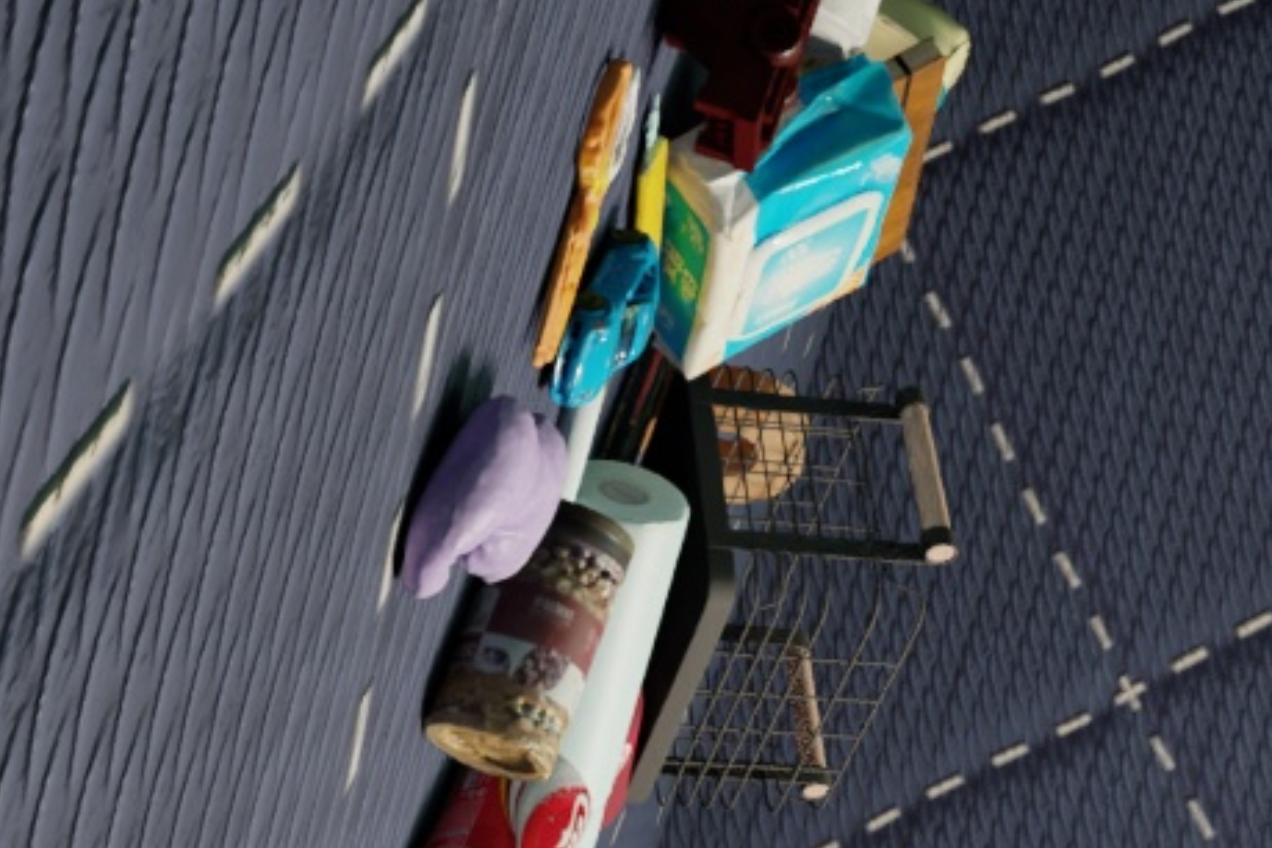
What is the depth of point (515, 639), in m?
1.023
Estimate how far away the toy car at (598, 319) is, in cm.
108.7
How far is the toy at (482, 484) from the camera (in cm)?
89.8
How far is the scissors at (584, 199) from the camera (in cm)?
99.9
